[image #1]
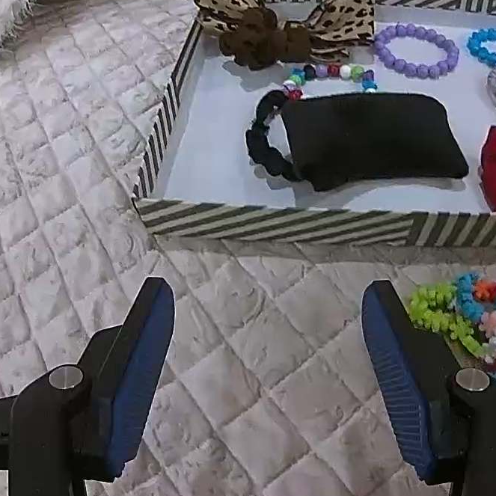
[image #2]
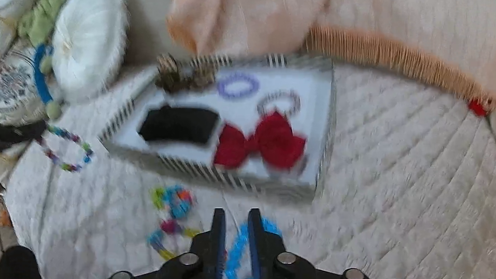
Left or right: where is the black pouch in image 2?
left
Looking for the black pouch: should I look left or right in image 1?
right
